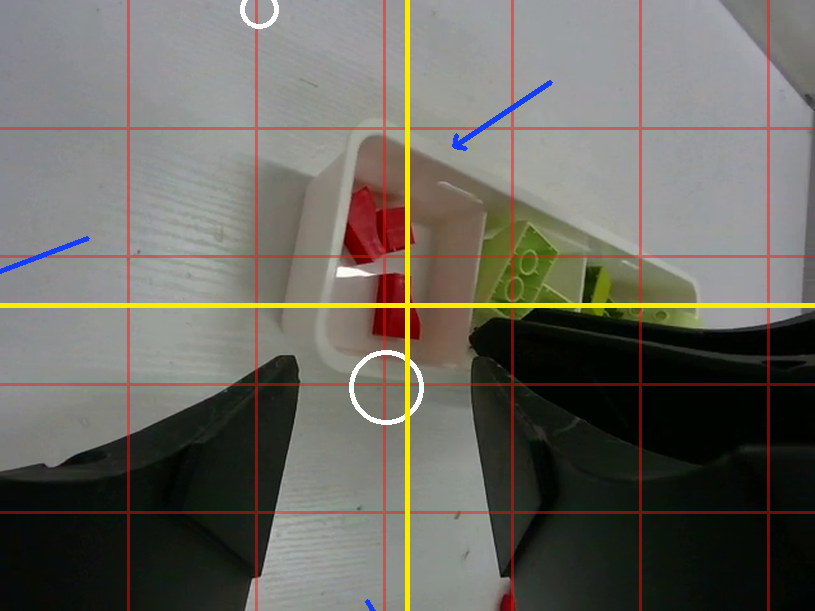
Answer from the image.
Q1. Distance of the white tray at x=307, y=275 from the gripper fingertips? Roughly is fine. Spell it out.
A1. seventy-two millimetres

